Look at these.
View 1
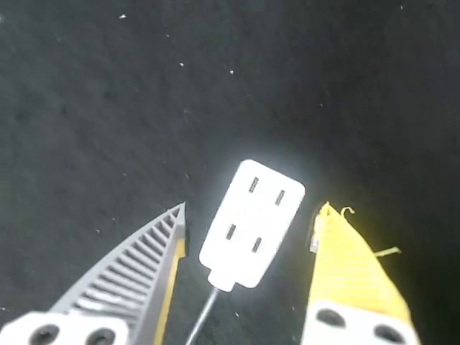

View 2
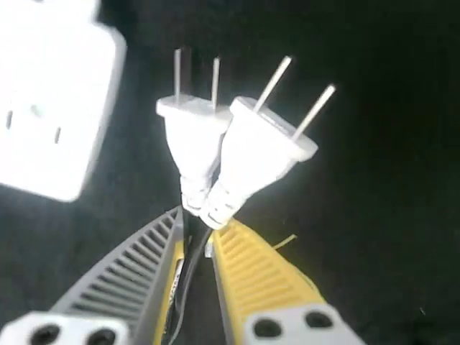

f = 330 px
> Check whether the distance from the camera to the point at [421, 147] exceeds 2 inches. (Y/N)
Y
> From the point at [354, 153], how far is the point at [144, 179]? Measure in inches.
3.0
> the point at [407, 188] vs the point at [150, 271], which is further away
point at [407, 188]
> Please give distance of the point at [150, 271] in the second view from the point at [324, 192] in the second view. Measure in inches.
2.8
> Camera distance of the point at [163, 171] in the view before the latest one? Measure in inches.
6.4
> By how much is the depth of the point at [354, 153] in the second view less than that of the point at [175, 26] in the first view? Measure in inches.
2.1
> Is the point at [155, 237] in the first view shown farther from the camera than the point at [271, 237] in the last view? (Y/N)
N
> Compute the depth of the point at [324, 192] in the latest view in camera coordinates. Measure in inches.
4.9
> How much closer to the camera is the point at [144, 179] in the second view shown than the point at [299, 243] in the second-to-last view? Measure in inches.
1.3
